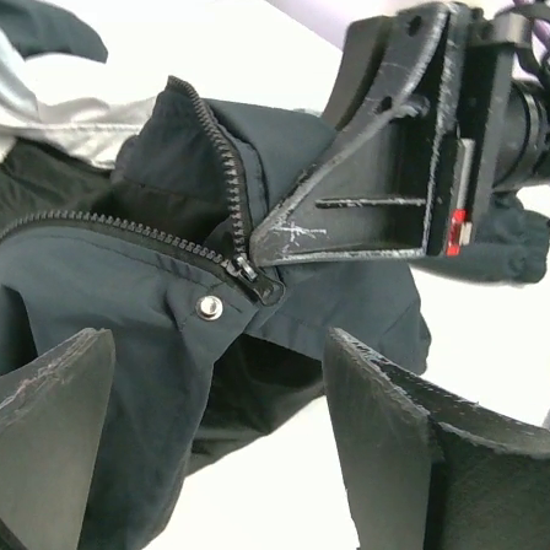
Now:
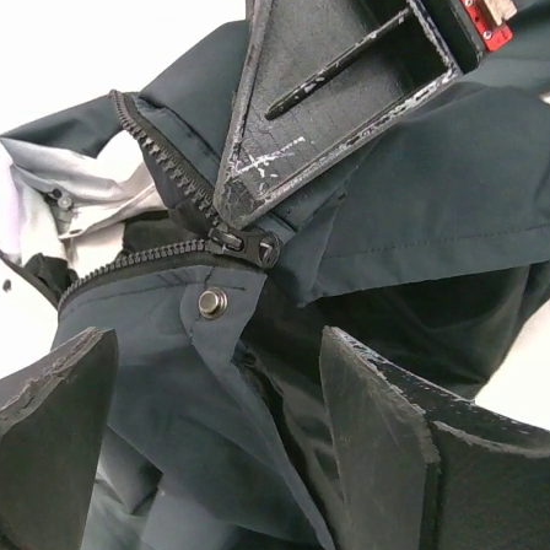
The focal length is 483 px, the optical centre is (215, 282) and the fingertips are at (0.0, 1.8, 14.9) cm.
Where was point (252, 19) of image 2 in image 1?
[338, 133]
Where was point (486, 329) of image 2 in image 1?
[291, 398]
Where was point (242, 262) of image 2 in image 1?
[246, 290]
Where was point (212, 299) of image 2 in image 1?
[215, 306]
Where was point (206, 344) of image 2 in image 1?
[197, 338]
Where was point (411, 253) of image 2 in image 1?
[307, 331]
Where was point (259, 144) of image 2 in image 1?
[302, 218]
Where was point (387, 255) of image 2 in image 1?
[295, 325]
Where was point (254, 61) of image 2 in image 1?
[334, 166]
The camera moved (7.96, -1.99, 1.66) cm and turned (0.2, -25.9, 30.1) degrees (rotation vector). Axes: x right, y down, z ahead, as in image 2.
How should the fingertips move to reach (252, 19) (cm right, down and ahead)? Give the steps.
Same point in image 1: (338, 133)
Lens distortion: small
Corrected for the turn = (338, 133) rotated by (-0.2, 25.9, -30.1) degrees = (485, -9)
Disparity in x = 485 − 252 = 233 px
Pixels from centre = 485 − 215 = 270 px
Depth = (focal length × move right − pixels from centre × move ahead) ÷ disparity = (483 × 7.96 − 270 × 1.66) ÷ 233 = (3844.68 − 448.2) ÷ 233 = 3396.48 ÷ 233 = 14.6 cm
Right of the camera = (x − centre x) × depth ÷ focal length = (252 − 215) × 14.6 ÷ 483 = 1.1 cm
Down from the camera = (y − centre y) × depth ÷ focal length = (19 − 282) × 14.6 ÷ 483 = -7.9 cm
Offset = (right, down, depth) − fingertips = (1.1, -7.9, 14.6) − (0.0, 1.8, 14.9) = (1.1, -9.7, -0.3) cm
Between the fingers? no
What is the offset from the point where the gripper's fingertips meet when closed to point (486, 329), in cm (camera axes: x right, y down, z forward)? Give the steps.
Same point in image 1: (291, 398)
Lens distortion: small
Corrected for the turn = (291, 398) rotated by (-0.2, 25.9, -30.1) degrees = (606, 295)
Disparity in x = 606 − 486 = 120 px
Pixels from centre = 606 − 215 = 391 px
Depth = (focal length × move right − pixels from centre × move ahead) ÷ disparity = (483 × 7.96 − 391 × 1.66) ÷ 120 = (3844.68 − 649.06) ÷ 120 = 3195.62 ÷ 120 = 26.6 cm
Right of the camera ≈ 15.1 cm
Down from the camera ≈ 2.6 cm
Offset = (right, down, depth) − fingertips = (15.1, 2.6, 26.6) − (0.0, 1.8, 14.9) = (15.1, 0.8, 11.7) cm
Between the fingers? no
